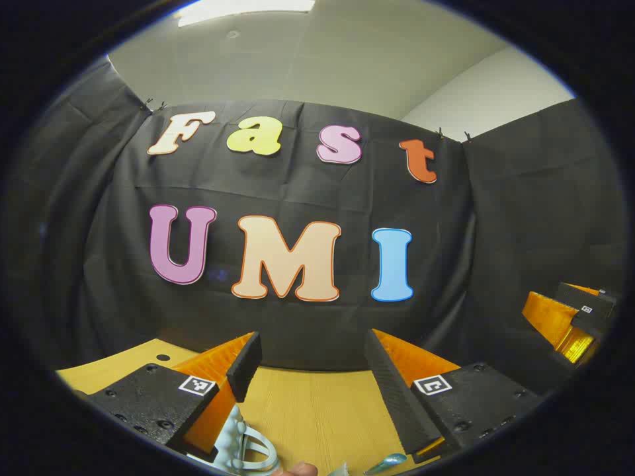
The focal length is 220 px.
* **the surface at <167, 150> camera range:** 71.3 cm
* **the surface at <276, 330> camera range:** 65.6 cm
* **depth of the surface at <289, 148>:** 77.2 cm
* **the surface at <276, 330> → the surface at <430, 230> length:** 70.6 cm
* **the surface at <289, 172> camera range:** 75.1 cm
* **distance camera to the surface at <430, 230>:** 73.5 cm
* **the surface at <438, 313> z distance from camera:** 68.0 cm
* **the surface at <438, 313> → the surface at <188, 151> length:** 127.9 cm
